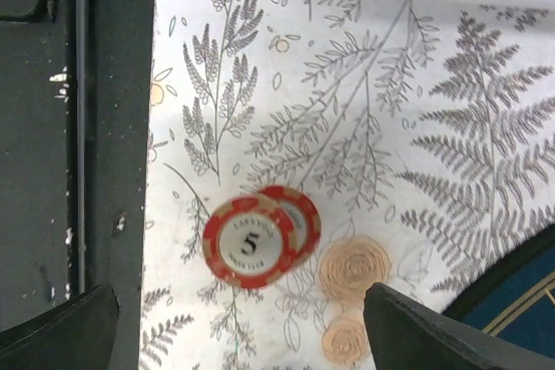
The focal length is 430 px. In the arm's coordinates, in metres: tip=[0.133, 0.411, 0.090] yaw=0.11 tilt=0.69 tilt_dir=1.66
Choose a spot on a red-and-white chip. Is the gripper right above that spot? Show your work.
Red-and-white chip: at (250, 232)
Spot straight below the gripper: (239, 267)
Offset right in the picture ≈ 0.006 m
Offset up in the picture ≈ 0.014 m
Picture right, in the arm's axes = (cos(yaw), sin(yaw)) = (cos(0.11), sin(0.11)) = (0.994, 0.110)
Picture up, in the arm's axes = (-sin(yaw), cos(yaw)) = (-0.110, 0.994)
Move = offset right * picture right + offset up * picture up = 0.006 * (0.994, 0.110) + 0.014 * (-0.110, 0.994) = (0.004, 0.015) m
Target = tip + move = (0.133, 0.411) + (0.004, 0.015) = (0.137, 0.426) m
Distance to move = sqrt(0.004^2 + 0.015^2) = 0.016 m
Lined up (within 0.02 m)? 0.016 < 0.02, so yes
